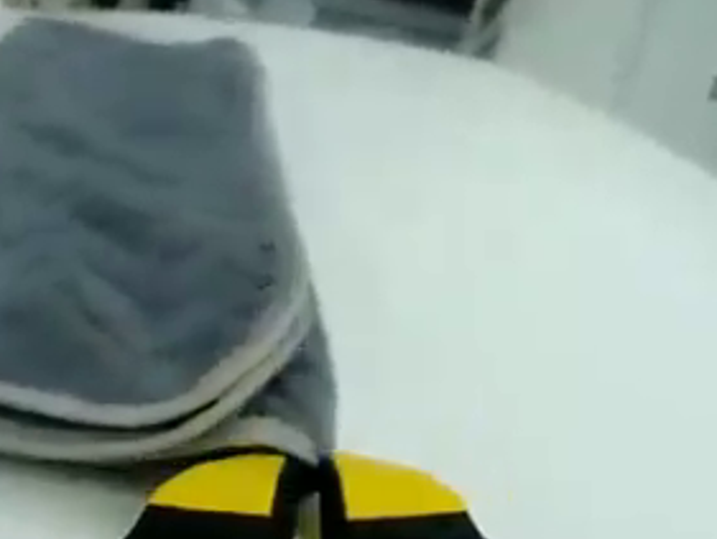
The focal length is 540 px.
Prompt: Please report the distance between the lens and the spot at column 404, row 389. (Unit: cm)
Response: about 16.6 centimetres

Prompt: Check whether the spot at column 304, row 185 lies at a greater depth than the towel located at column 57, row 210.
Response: yes

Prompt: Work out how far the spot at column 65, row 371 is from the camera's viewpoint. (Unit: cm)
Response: about 11.2 centimetres

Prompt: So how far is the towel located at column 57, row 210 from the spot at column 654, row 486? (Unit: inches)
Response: about 8.5 inches

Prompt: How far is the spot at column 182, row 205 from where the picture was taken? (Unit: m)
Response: about 0.172 metres

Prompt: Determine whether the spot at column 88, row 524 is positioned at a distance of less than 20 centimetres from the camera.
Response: yes

